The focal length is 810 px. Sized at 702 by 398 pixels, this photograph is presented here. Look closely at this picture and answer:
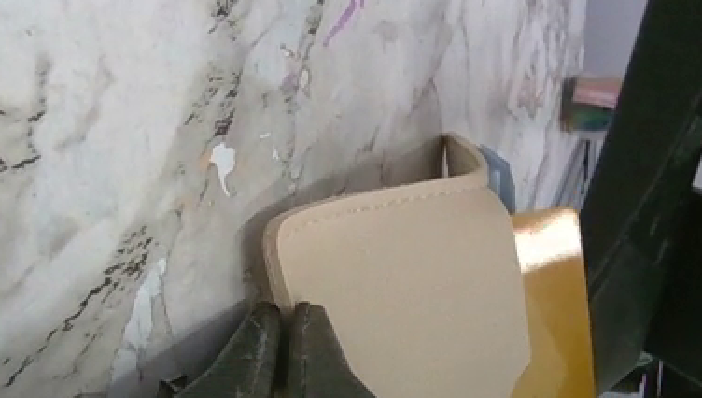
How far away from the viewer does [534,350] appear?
0.570 ft

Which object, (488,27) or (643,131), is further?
(488,27)

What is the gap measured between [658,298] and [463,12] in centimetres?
12.3

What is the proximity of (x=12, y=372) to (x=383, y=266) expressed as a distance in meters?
0.08

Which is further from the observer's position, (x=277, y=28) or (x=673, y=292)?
(x=673, y=292)

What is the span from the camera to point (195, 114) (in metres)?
0.12

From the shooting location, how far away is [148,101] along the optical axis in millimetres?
113

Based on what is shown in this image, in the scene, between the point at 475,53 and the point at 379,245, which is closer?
the point at 379,245

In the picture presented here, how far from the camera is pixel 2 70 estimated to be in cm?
8.6

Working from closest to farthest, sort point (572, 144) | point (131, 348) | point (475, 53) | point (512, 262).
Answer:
point (131, 348)
point (512, 262)
point (475, 53)
point (572, 144)

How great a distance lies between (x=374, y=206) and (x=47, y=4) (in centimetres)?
7.9

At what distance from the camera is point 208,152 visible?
12.9cm

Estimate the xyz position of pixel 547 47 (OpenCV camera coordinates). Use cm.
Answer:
(11.8, -9.1, 49.4)

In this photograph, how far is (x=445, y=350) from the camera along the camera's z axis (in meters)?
0.16

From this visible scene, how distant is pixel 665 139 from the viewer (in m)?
0.18

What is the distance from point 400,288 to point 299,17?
0.184 feet

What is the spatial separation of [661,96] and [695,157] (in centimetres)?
1.7

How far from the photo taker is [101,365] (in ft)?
0.35

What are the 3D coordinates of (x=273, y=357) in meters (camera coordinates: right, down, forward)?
(-0.011, 0.023, 0.116)

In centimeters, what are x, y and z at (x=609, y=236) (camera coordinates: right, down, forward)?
(5.8, 0.8, 18.3)

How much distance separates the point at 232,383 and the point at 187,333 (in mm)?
29

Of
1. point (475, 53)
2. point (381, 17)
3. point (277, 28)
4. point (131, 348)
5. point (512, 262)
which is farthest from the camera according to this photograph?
point (475, 53)

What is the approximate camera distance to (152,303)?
11.7cm
